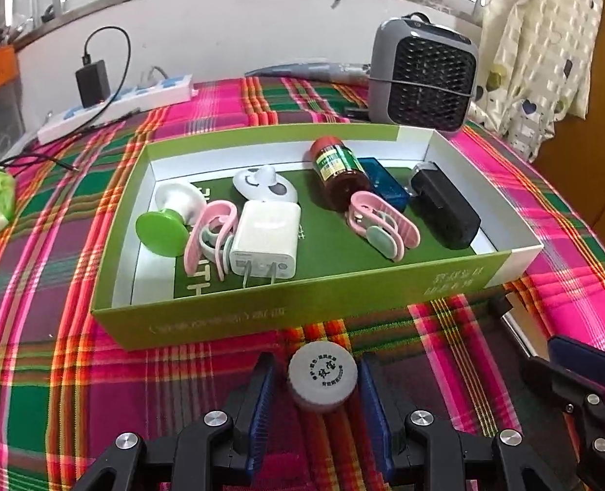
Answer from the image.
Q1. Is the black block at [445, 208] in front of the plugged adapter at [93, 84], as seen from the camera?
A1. yes

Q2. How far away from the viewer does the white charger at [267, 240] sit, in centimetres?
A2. 14.6

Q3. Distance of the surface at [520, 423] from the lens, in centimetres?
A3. 10.0

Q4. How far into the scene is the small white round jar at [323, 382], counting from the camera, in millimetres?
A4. 102

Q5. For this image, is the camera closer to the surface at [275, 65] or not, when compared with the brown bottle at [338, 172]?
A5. no

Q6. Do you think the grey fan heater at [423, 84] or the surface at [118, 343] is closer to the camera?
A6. surface at [118, 343]

